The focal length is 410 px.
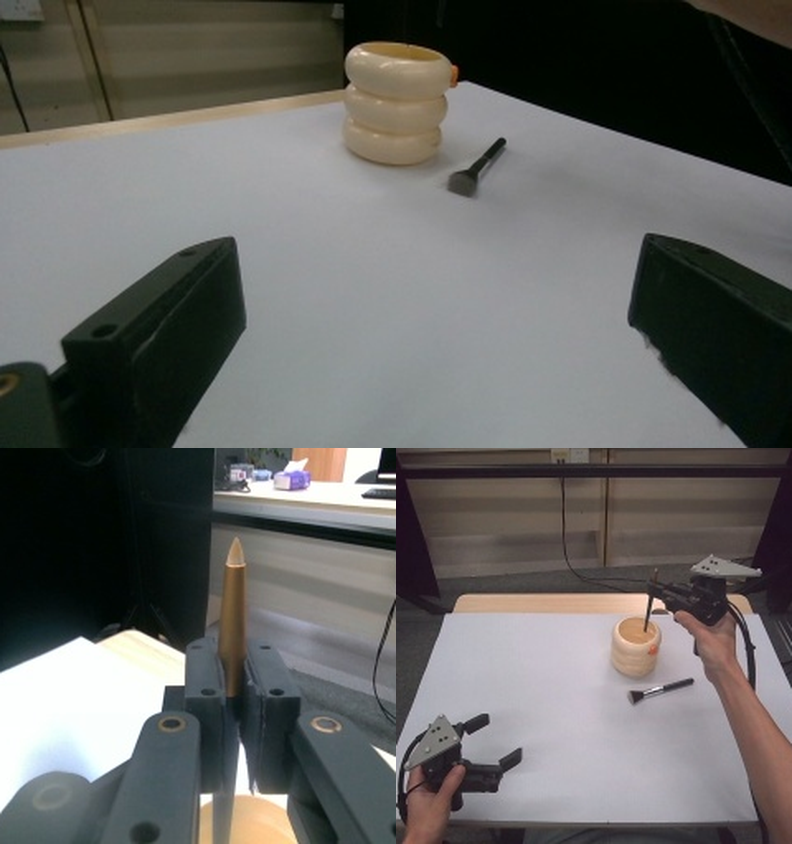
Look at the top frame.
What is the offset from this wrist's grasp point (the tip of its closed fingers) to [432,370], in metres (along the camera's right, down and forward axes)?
(0.008, 0.066, 0.090)

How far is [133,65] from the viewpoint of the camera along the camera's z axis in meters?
1.299

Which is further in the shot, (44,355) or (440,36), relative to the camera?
(440,36)

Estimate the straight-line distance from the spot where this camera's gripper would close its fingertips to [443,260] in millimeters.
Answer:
170

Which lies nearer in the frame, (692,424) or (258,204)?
(692,424)

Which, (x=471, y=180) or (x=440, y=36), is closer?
(x=471, y=180)

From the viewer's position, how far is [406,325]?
0.227 meters

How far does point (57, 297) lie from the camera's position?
8.36 inches

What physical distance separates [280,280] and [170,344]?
183 mm

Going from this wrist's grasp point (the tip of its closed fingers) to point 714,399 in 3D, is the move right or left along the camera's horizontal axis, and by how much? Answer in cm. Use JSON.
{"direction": "right", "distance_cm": 4.5}

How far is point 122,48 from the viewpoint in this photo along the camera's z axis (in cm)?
125.7

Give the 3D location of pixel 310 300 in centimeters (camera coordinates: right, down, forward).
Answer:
(-4.9, 4.3, 23.4)

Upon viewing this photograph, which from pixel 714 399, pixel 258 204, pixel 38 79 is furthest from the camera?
pixel 38 79

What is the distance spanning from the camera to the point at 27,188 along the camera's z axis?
290 mm

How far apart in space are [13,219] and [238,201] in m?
0.136

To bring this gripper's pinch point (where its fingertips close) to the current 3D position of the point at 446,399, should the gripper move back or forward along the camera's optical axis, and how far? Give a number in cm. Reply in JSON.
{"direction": "forward", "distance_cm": 7.8}

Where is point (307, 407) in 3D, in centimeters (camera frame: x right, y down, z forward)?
(-4.0, 8.1, 17.9)

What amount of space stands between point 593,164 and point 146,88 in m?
1.443

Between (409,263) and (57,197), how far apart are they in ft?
0.837

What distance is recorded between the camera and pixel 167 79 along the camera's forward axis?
1385mm

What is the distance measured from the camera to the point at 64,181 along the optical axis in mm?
304

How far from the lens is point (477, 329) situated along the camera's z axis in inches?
9.07

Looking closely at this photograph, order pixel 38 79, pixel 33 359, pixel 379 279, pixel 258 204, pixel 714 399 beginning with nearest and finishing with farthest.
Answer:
pixel 714 399 < pixel 33 359 < pixel 379 279 < pixel 258 204 < pixel 38 79

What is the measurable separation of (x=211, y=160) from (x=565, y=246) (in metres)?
0.310

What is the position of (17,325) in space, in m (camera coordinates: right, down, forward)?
(-0.184, 0.049, 0.195)

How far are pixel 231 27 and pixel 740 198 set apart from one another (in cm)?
156.1

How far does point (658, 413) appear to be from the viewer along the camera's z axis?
19.8 cm
